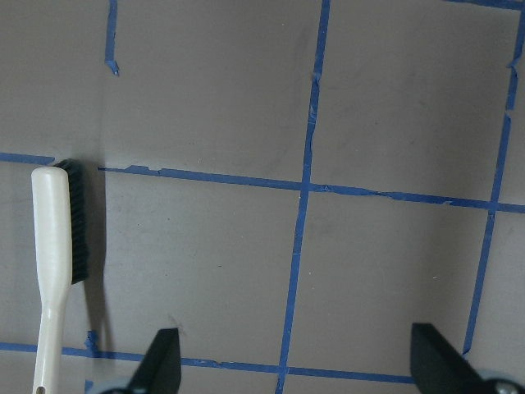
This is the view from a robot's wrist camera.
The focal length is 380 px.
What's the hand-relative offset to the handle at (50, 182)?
Left by 9.4 inches / up by 1.8 inches / forward by 9.7 inches
